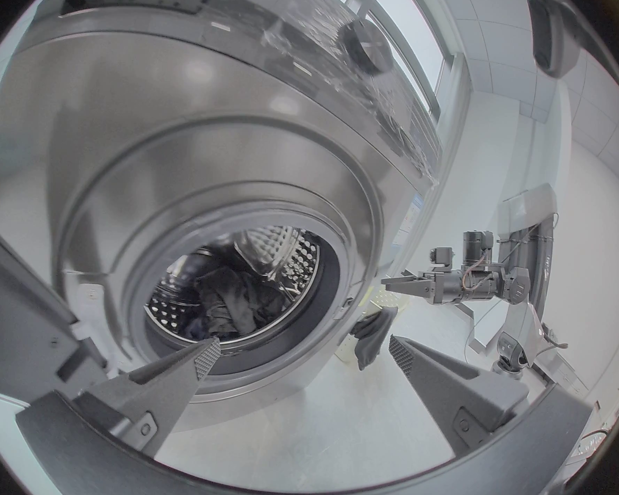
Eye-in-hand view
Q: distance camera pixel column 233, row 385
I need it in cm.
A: Approximately 27.7 centimeters.
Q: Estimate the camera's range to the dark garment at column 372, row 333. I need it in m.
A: It's about 0.610 meters away.
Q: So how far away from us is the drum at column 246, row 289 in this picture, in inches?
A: The depth is 16.0 inches.
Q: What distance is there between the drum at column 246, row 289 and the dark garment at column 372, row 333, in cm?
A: Estimated: 48.6 centimeters.
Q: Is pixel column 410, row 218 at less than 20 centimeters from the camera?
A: Nope.
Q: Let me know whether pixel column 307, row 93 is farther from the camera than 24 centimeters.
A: Nope.
